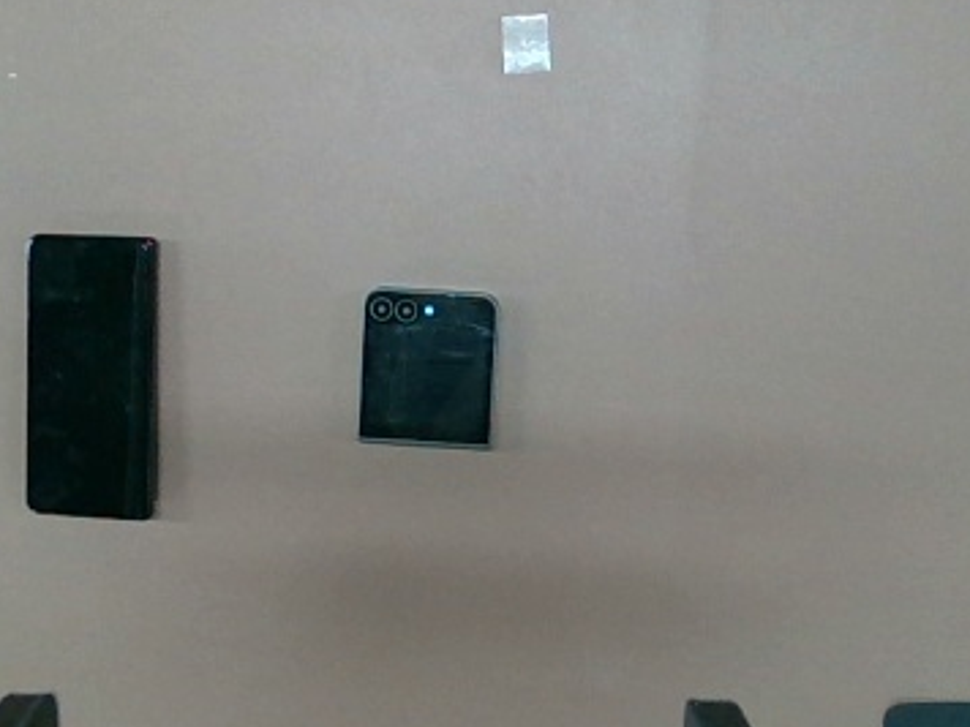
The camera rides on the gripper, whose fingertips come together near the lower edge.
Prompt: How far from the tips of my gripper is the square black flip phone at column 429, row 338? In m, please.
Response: I estimate 0.409 meters.

